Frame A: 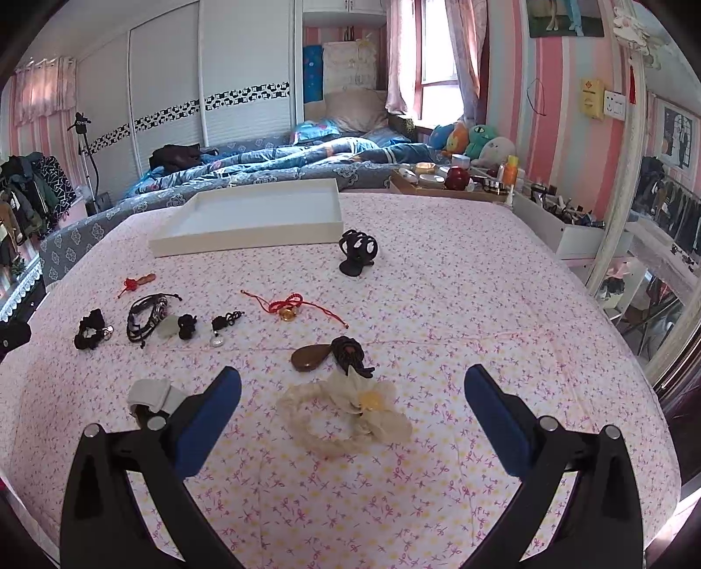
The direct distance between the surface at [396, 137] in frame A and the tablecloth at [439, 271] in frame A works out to 2.03m.
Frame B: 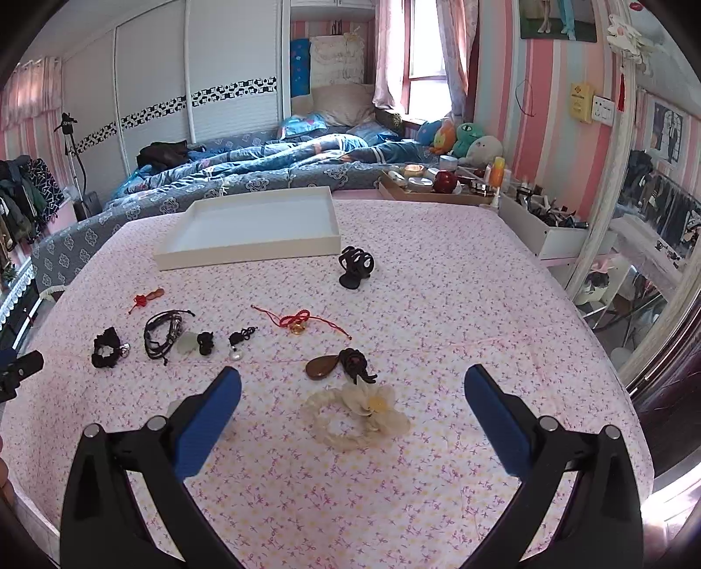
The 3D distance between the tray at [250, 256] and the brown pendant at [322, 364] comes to 0.23m.
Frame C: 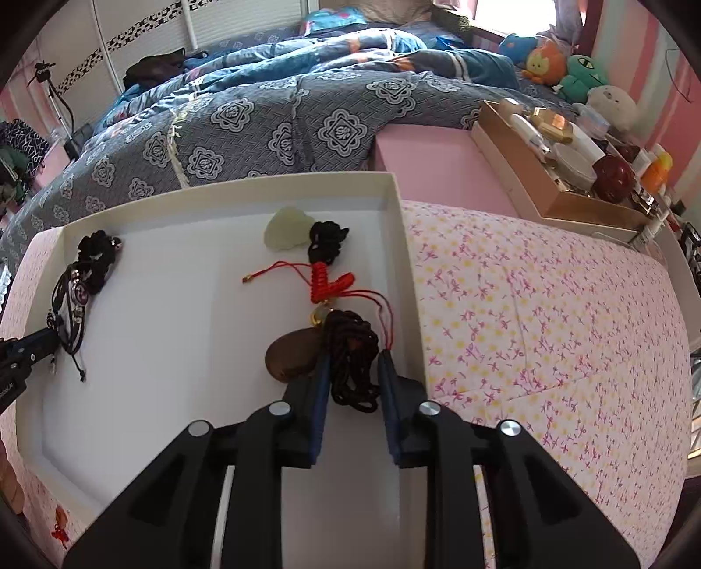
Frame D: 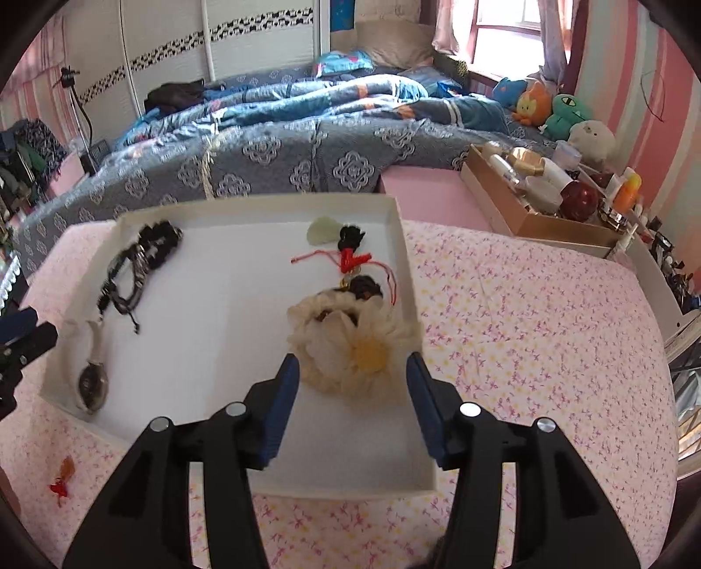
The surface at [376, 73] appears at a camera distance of 1.48m.
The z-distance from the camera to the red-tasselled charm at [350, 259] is 0.21m.
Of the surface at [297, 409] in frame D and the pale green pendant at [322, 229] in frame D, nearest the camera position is the surface at [297, 409] in frame D.
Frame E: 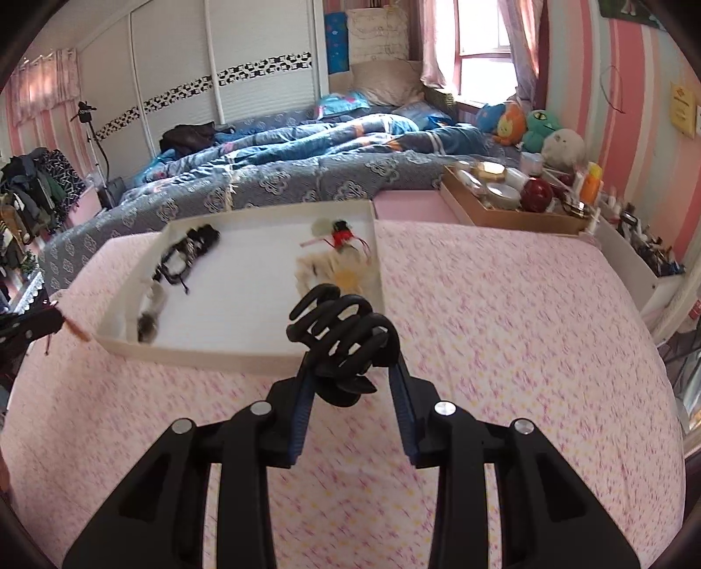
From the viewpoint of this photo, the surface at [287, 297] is 0.28m away.
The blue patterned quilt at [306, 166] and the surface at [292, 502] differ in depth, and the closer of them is the surface at [292, 502].
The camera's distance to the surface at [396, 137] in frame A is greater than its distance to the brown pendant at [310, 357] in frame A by 1.73m.
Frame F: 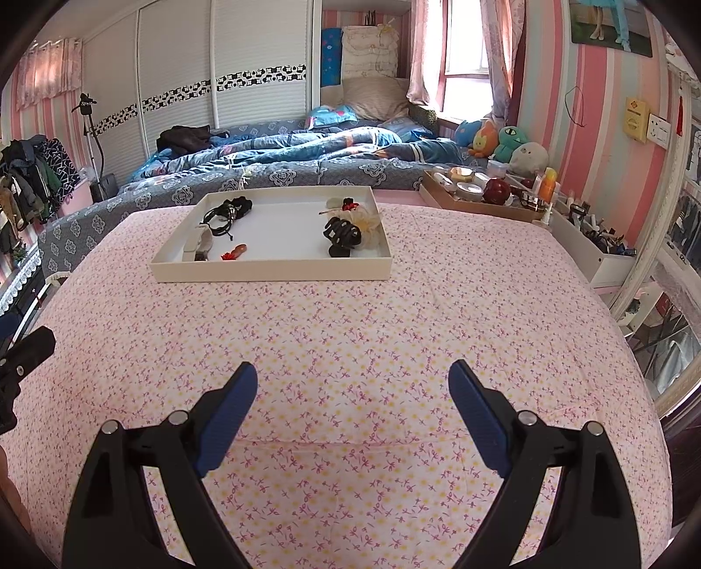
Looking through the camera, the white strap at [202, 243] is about 0.35m away.
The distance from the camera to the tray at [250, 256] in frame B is 0.40m.
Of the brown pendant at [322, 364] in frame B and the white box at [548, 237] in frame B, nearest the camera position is the brown pendant.
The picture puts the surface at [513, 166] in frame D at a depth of 0.37m.
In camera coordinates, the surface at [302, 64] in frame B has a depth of 2.04m.
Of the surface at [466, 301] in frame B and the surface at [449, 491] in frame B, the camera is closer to the surface at [449, 491] in frame B.
